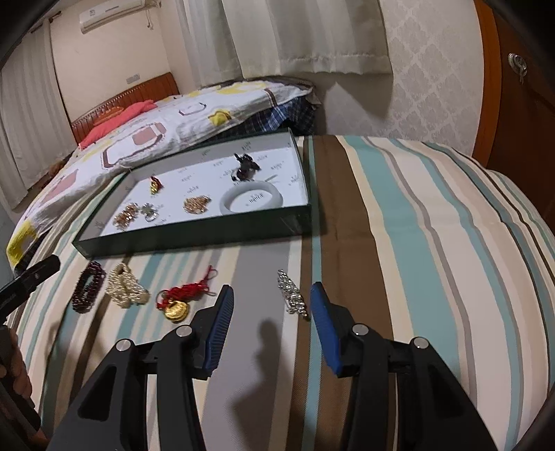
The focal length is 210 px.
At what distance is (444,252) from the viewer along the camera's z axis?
149mm

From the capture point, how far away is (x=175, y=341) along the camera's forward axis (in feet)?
0.21

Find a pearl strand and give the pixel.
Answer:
[127, 286]

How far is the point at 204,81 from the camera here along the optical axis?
1.18 metres

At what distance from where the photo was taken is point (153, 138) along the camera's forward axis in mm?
601

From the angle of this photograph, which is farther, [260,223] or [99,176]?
[99,176]

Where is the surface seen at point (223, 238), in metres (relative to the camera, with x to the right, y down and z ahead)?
(-0.045, 0.000, 0.198)

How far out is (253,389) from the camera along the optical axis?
110 millimetres

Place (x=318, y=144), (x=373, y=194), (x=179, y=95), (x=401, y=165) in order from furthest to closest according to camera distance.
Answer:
1. (x=179, y=95)
2. (x=318, y=144)
3. (x=401, y=165)
4. (x=373, y=194)

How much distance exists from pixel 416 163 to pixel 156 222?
15.01 inches

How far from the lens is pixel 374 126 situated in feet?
2.25

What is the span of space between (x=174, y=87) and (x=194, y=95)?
1.32 m

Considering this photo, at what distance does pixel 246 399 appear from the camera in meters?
0.10

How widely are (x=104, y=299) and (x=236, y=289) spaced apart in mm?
158

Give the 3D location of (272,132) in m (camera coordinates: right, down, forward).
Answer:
(0.003, -0.173, 0.317)

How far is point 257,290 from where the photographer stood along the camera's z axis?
0.16 m

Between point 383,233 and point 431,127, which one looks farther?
point 431,127

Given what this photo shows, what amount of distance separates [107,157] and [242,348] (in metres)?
0.79
